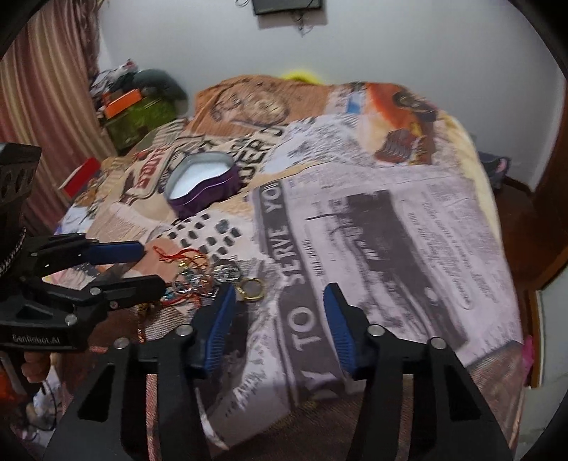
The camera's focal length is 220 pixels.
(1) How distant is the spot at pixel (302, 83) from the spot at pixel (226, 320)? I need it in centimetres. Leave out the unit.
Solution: 78.6
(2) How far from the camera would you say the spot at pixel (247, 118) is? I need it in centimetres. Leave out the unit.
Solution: 51.5
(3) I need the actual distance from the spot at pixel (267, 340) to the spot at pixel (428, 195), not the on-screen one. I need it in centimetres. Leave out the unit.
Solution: 23.8
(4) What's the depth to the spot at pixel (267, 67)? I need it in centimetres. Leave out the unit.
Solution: 111.2
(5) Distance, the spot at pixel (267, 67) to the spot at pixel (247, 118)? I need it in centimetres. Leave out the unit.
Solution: 98.0
